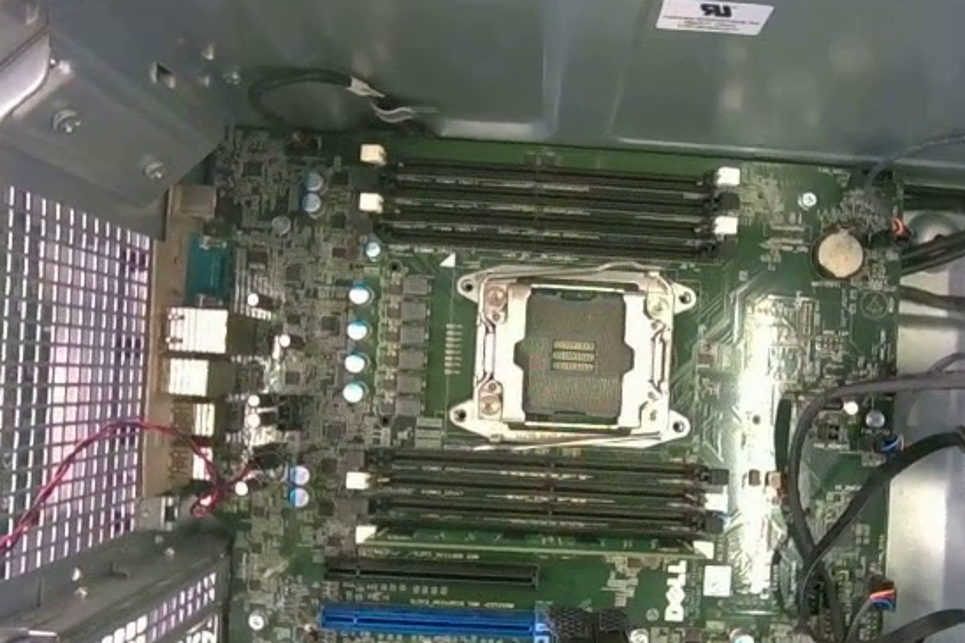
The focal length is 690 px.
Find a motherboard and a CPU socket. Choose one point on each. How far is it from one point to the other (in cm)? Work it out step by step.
Motherboard: at (512, 373), depth ≈ 29.6 cm
CPU socket: at (570, 341), depth ≈ 30.2 cm
Offset across the image ≈ 2.8 cm
Depth offset = 30.2 − 29.6 = 0.6 cm
Distance = √(offset across the image² + depth offset²) = √(2.8² + 0.6²) = 2.9 cm
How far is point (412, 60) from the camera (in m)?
0.24
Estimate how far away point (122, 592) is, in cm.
22.9
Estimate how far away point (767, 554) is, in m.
0.31
